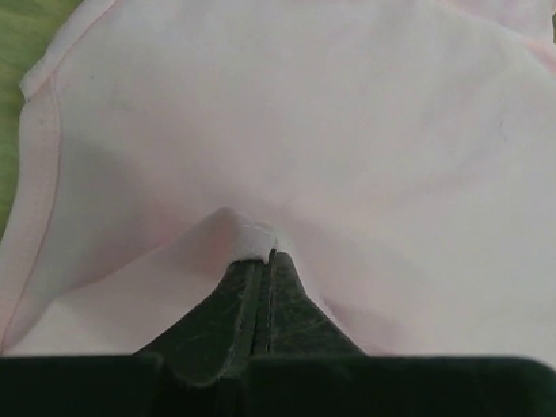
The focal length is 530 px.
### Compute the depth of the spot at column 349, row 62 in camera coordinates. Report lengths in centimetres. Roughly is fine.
It's 25 centimetres away.

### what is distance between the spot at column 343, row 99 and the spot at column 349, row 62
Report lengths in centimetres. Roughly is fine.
2 centimetres or so.

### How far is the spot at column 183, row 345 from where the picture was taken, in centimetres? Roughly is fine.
The depth is 8 centimetres.

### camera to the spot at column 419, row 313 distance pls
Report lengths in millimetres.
About 290 millimetres from the camera.

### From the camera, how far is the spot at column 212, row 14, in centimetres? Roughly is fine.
About 23 centimetres.

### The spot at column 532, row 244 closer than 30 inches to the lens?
Yes

